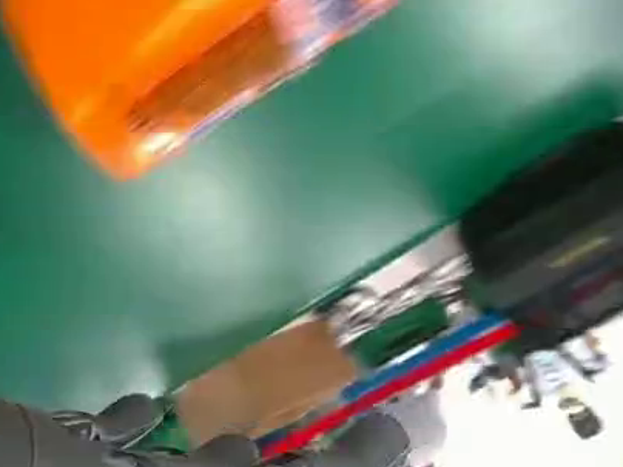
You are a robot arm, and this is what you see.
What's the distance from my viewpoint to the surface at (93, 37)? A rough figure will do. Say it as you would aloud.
two hundred twenty millimetres
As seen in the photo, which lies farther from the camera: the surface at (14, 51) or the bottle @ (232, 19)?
the surface at (14, 51)
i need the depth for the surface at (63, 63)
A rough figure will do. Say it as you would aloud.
two hundred twenty-three millimetres
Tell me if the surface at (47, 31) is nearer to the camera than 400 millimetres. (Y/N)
Y
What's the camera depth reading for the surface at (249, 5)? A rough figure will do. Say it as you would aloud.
two hundred twenty millimetres
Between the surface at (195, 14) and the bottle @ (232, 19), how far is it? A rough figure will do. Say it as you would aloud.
thirteen millimetres
